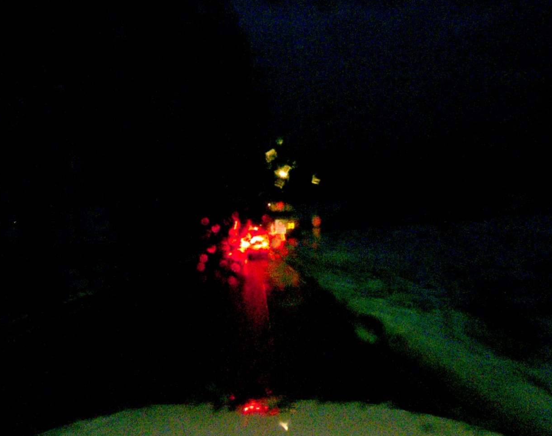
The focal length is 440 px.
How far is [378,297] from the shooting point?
30.0ft

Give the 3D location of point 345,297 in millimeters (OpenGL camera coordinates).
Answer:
(1555, -1755, -9811)

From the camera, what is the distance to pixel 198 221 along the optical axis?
50174mm

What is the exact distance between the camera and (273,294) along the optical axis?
10.5 meters

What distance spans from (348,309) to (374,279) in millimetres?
6648

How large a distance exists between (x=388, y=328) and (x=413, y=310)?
1537 mm

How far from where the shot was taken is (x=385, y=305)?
27.3 ft

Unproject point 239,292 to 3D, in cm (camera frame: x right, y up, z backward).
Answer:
(-93, -187, -1102)

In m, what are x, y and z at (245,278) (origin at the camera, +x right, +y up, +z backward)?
(-1.02, -2.01, -14.55)

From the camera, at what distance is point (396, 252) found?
30530 mm

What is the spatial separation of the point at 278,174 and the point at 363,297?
136 feet

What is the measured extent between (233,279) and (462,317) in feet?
28.0

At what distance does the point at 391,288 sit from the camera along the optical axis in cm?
1163

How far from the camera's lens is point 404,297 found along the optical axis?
9.75m

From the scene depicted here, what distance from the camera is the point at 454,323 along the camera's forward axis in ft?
22.7

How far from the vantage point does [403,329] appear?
627cm
